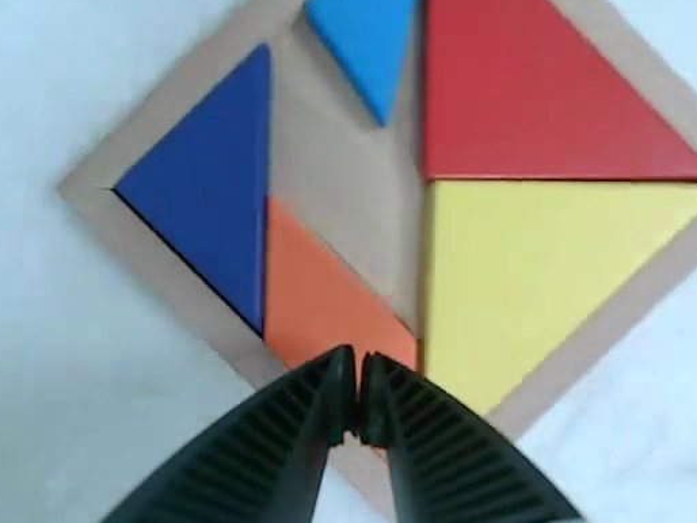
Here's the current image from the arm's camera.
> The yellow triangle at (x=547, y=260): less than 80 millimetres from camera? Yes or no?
no
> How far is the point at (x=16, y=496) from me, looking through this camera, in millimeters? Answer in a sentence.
I'd say 152 millimetres.
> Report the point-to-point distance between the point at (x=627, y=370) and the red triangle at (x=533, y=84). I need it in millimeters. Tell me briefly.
~75 millimetres
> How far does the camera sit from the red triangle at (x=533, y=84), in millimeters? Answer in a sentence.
Its depth is about 144 millimetres.
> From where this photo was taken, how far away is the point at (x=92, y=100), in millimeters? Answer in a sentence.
I'd estimate 152 millimetres.
